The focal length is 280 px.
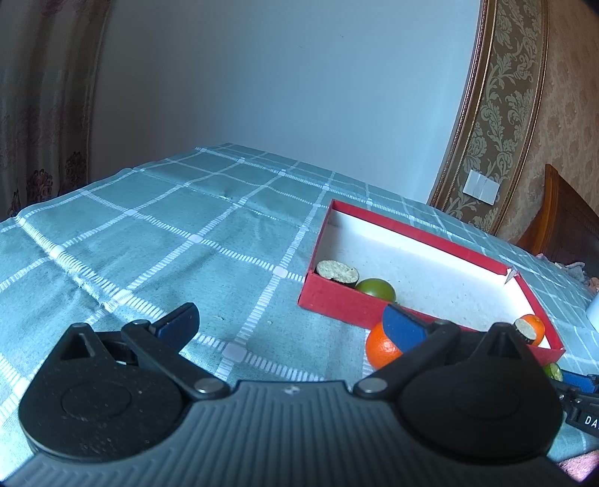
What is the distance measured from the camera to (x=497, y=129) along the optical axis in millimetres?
735

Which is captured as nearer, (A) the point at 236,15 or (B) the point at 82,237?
(B) the point at 82,237

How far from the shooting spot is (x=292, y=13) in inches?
25.84

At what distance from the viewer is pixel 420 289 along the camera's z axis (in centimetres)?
27.9

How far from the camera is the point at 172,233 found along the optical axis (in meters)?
0.259

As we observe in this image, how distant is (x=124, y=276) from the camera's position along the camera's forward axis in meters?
0.187

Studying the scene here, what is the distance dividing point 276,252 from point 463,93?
0.852 meters

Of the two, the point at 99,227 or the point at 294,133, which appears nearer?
the point at 99,227

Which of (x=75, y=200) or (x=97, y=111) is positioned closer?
(x=75, y=200)

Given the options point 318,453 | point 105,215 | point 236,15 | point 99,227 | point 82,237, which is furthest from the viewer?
point 236,15

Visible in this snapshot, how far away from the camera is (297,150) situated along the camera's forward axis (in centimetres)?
85.7

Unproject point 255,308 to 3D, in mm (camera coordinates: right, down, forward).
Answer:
(-26, 53, 205)

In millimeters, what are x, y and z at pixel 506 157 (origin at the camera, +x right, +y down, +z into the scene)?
(810, -300, 781)

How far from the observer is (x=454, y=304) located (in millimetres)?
271

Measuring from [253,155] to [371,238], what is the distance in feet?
1.294

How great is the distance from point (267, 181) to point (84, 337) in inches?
17.05

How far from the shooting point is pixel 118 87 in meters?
0.714

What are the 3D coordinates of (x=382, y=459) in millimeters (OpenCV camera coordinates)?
(17, 41, 37)

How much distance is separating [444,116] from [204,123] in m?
0.800

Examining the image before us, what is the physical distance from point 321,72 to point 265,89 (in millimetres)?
182

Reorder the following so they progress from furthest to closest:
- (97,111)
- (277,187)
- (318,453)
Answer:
(97,111)
(277,187)
(318,453)

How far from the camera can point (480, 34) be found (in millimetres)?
571

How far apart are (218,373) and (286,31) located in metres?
0.893
